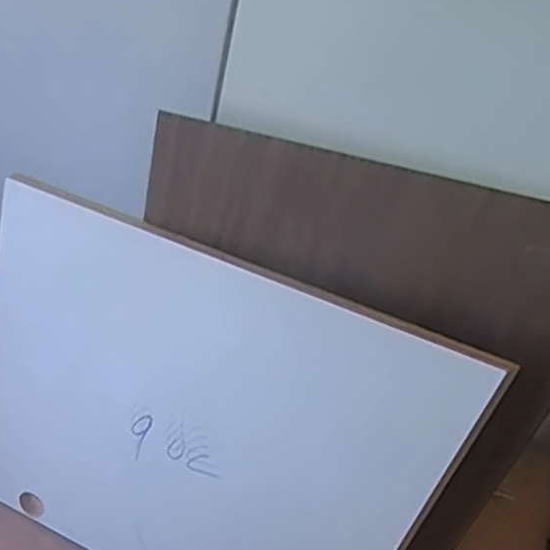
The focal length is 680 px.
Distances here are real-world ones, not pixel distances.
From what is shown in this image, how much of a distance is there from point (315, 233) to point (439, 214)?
9.4 centimetres

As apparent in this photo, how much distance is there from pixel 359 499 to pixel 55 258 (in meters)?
0.397

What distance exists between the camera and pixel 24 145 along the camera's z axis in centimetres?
112.3

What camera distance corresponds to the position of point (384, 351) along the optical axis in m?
0.729

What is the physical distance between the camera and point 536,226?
1.885 ft

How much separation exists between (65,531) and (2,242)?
35.0 centimetres

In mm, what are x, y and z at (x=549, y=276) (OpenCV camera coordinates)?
(204, 7, 587)

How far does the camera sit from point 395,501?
2.261 feet

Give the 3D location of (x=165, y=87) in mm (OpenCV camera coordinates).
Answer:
(-188, -304, 1178)

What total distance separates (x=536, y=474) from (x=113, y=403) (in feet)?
1.818

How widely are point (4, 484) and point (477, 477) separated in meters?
0.515

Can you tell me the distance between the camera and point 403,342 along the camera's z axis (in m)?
0.729

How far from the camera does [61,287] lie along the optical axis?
27.50 inches

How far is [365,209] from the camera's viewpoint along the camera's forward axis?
582 mm

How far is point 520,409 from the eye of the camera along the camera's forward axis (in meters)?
0.631

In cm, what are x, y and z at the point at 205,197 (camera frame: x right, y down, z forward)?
(-6.2, -6.4, 60.5)

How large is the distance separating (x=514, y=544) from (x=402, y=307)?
0.424 meters

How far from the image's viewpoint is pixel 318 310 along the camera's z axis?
744 millimetres
